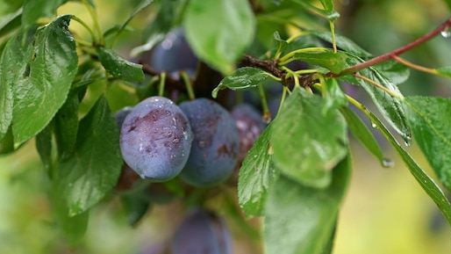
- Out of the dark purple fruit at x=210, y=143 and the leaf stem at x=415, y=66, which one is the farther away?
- the dark purple fruit
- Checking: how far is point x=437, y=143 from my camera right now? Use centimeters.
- 36.9 centimetres
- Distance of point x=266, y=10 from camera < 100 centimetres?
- yep
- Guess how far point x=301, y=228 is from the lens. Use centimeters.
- 32.9 centimetres
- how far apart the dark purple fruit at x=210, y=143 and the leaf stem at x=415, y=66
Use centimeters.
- 11.5 centimetres
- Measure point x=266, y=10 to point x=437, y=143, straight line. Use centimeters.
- 18.4 centimetres
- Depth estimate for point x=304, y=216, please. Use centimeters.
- 33.0 centimetres
